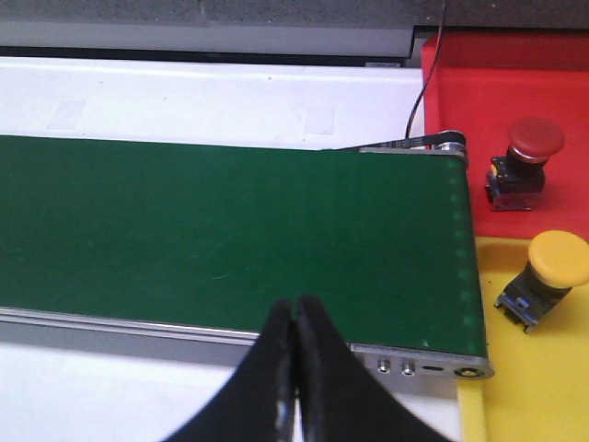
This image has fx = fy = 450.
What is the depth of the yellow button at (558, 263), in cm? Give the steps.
Physical size ≈ 3.7 cm
Endpoints: (558, 230), (558, 287)
Size in the image = 287 - 230 = 57 px
Distance = focal length * physical size / size in the image = 450 * 3.7 / 57 = 29.2 cm
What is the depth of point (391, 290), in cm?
27.9
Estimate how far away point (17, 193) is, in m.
0.351
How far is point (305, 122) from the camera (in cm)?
47.0
